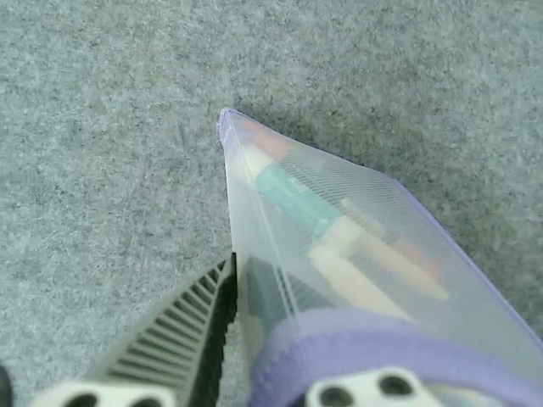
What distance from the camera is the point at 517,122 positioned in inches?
11.91

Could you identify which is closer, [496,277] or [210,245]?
[210,245]

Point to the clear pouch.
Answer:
[338,220]

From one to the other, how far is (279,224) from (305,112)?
0.511 ft

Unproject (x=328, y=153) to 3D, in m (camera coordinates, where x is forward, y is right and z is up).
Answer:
(0.279, 0.043, 0.037)

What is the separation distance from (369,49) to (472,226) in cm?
15.7

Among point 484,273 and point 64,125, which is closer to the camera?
point 64,125

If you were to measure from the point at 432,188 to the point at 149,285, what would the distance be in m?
0.221

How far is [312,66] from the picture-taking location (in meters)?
0.284

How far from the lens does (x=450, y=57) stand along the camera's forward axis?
296mm

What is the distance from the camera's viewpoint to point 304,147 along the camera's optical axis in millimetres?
263

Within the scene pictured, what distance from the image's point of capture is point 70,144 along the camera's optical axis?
0.264 m

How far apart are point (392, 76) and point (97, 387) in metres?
0.283

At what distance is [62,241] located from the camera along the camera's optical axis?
26.4cm

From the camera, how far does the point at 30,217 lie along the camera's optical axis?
0.859 feet

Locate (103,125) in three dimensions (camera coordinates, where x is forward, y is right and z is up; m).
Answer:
(0.267, -0.115, 0.055)

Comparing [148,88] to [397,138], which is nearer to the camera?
[148,88]

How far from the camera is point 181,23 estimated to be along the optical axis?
10.75 inches
